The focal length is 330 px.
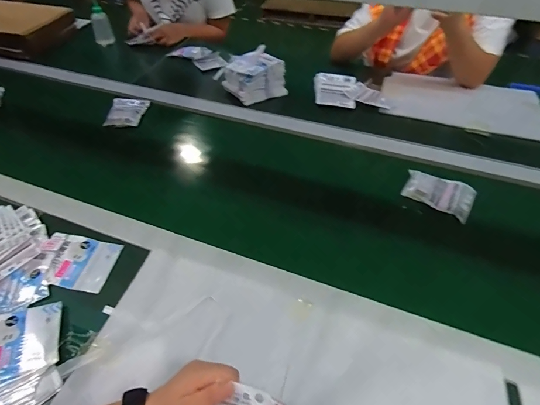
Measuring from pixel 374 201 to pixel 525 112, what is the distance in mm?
487

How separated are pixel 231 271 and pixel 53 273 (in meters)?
0.300

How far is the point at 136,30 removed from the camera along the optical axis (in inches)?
44.38

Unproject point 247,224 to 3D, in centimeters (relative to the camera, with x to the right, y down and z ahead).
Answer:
(-5.7, 5.4, 79.7)

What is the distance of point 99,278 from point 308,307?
0.348m

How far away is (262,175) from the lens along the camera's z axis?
78.2cm

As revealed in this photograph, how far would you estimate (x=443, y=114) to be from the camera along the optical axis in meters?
0.914

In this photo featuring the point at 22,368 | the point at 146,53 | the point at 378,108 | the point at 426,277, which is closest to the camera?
the point at 22,368

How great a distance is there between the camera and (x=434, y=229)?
78.0 centimetres

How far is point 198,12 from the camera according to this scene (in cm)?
122.2

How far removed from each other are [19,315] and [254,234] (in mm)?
490

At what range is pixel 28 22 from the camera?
3.444 feet

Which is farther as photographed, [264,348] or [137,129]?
[137,129]

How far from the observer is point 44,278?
1.670ft

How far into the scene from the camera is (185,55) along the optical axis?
107.4 centimetres

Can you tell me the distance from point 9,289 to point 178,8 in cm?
112.1

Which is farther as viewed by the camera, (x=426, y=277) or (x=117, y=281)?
(x=426, y=277)

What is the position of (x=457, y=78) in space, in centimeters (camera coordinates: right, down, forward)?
(53.1, -35.3, 99.8)

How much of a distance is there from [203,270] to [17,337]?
28.4cm

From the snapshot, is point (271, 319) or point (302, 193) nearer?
point (271, 319)

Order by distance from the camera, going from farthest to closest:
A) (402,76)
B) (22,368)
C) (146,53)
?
(146,53) → (402,76) → (22,368)

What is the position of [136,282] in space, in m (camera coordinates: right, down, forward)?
(-0.218, 0.130, 0.512)

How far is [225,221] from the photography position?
0.785 m
